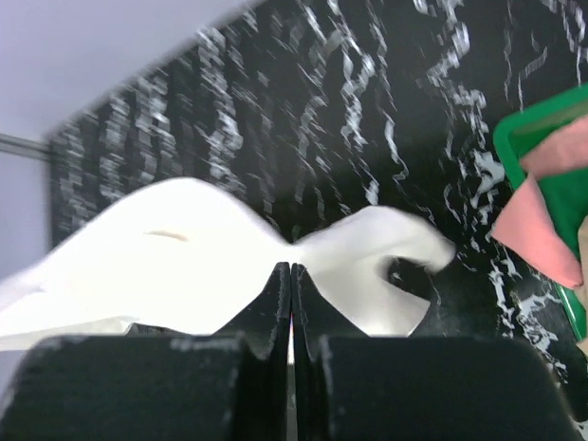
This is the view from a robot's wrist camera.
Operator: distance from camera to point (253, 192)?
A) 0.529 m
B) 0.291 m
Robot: A
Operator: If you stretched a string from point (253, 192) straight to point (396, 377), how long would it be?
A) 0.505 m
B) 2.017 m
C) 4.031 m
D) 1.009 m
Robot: A
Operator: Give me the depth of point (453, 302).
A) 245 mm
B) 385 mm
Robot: B
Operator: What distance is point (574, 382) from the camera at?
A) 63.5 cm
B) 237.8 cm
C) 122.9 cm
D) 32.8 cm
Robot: D
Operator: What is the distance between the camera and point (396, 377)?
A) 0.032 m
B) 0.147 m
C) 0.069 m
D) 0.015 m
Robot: A
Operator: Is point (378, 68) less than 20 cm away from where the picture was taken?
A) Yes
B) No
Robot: B
